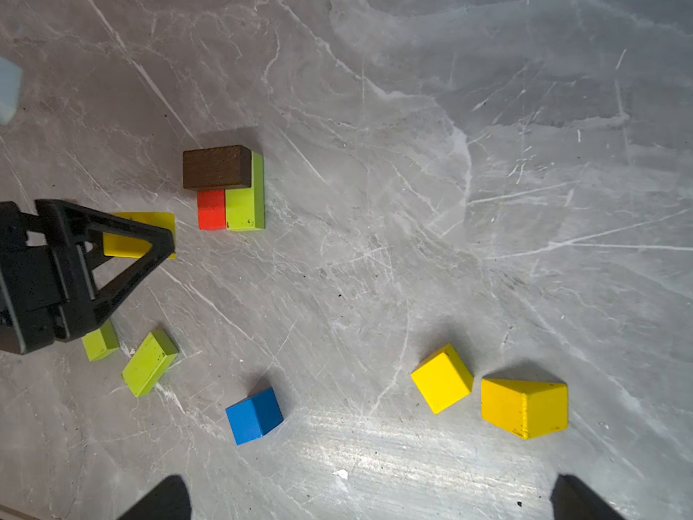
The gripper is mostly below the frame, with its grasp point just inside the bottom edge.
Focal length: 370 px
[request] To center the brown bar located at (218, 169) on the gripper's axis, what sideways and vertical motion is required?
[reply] left 11.9 cm, up 3.0 cm
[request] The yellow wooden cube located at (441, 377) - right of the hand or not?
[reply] yes
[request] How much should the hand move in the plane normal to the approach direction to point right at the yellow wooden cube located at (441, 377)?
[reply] right 5.0 cm, down 7.5 cm
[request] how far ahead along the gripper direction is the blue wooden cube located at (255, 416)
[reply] around 16.1 cm
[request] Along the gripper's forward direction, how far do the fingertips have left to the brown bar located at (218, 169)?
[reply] around 24.7 cm
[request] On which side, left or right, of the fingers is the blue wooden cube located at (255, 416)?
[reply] left
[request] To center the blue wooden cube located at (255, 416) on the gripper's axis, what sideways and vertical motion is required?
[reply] left 8.9 cm, down 13.5 cm
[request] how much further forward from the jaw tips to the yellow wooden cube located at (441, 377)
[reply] around 13.1 cm
